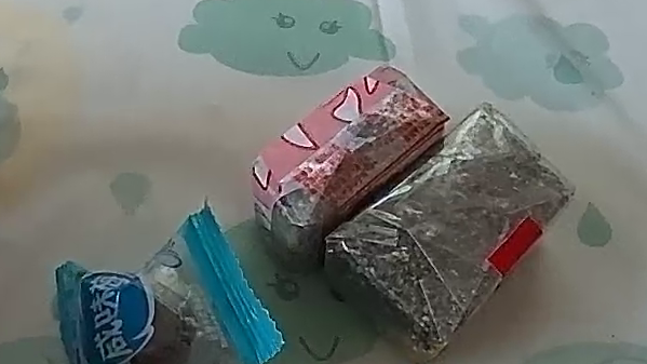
In the real world, the longest dimension of the pink pack near (354, 140) is about 5 cm.
Of the two, the blue-wrapped sweet near (138, 313) and the dark silvery pack near (451, 227), the one nearest the camera is the blue-wrapped sweet.
Looking through the camera, the pink pack near (354, 140) is about 15 cm away.
